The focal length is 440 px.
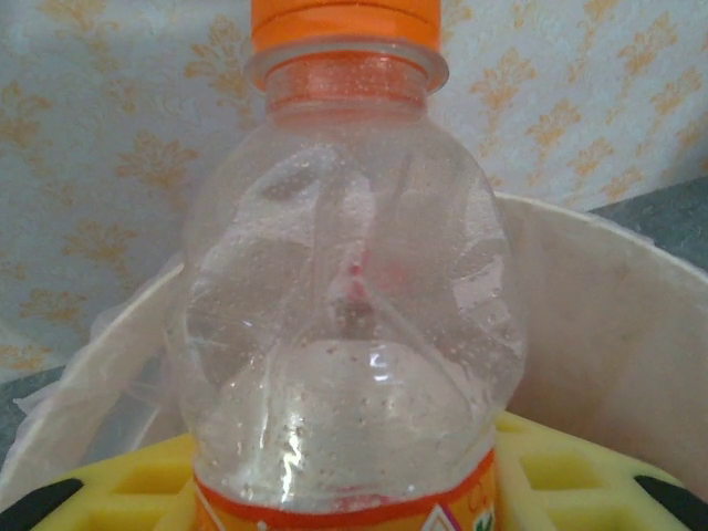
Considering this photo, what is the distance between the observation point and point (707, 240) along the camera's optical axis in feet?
1.733

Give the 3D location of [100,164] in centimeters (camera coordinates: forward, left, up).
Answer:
(30.7, 17.6, 7.3)

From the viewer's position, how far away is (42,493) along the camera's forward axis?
0.203 ft

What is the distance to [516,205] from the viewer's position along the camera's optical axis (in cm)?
18.1

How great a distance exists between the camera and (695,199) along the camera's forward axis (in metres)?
0.567

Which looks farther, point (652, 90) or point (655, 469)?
point (652, 90)

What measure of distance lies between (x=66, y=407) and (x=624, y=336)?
0.716ft

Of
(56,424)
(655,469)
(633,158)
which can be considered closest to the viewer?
(655,469)

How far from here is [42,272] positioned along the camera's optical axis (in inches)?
14.39

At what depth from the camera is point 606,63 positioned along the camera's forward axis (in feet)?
1.251

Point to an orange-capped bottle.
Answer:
(344, 333)

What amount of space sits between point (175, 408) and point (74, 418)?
0.057 metres

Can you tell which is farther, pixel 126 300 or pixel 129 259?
pixel 126 300

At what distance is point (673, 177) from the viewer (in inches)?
22.42

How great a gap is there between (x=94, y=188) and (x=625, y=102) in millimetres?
488

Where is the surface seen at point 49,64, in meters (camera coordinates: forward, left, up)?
(0.249, 0.173, 0.117)

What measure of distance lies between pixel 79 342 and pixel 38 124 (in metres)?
0.261

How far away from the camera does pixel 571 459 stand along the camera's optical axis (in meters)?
0.068
